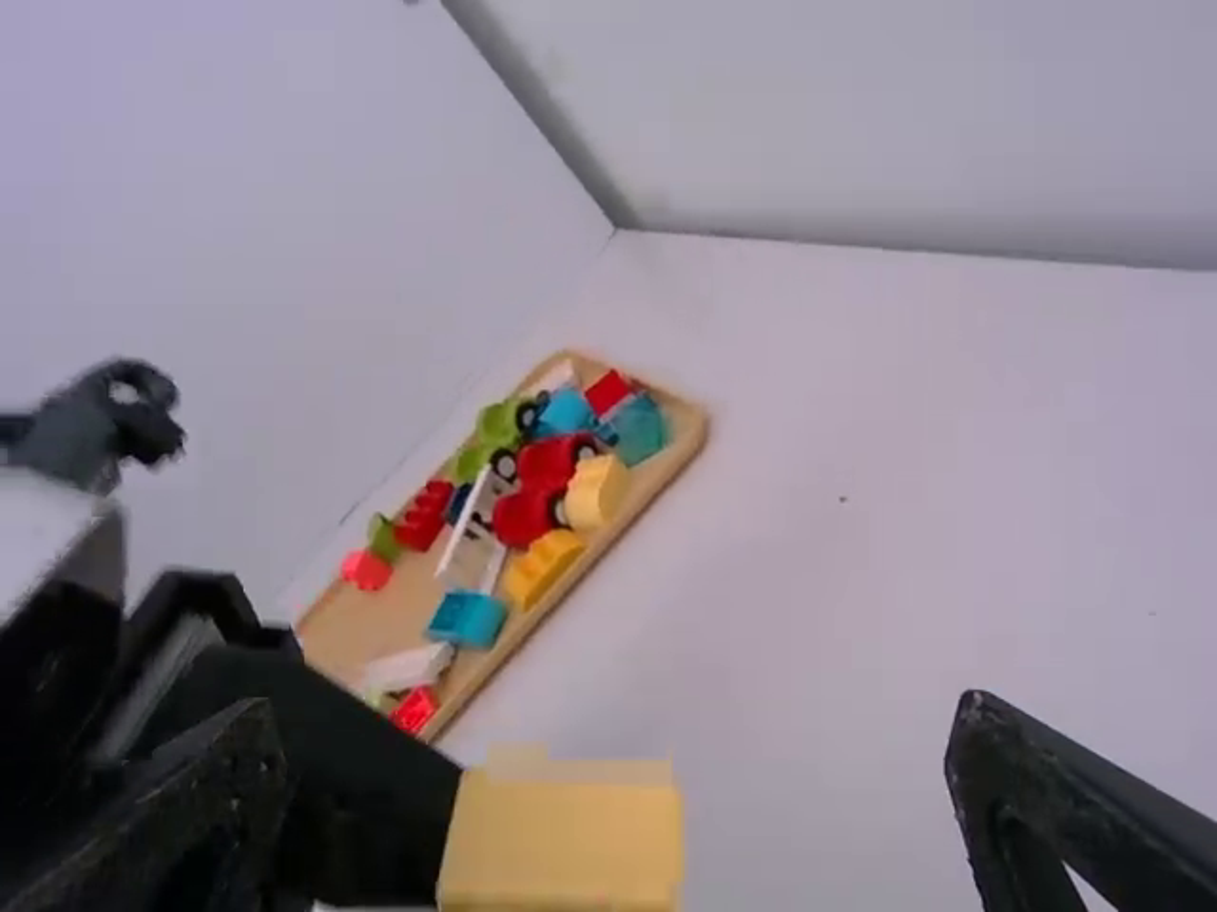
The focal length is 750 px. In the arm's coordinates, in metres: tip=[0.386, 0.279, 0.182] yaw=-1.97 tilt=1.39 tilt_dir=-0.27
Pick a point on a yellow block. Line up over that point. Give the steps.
Yellow block: pixel (561, 836)
Going straight down, the gripper lands at: (689, 793)
Error right in the image ≈ -0.017 m
Error up in the image ≈ -0.004 m
Image right, in the arm's axes = (cos(yaw), sin(yaw)) = (cos(-1.97), sin(-1.97)) = (-0.389, -0.921)
Image up, in the arm's axes = (-sin(yaw), cos(yaw)) = (0.921, -0.389)
Move = error right × image right + error up × image up = -0.017 × (-0.389, -0.921) + (-0.004) × (0.921, -0.389) = (0.003, 0.017) m
Target = tip + move = (0.386, 0.279) + (0.003, 0.017) = (0.389, 0.296) m
Distance to move = √(0.003² + 0.017²) = 0.017 m
Lined up already (within 0.02 m)? 0.017 < 0.02, so yes
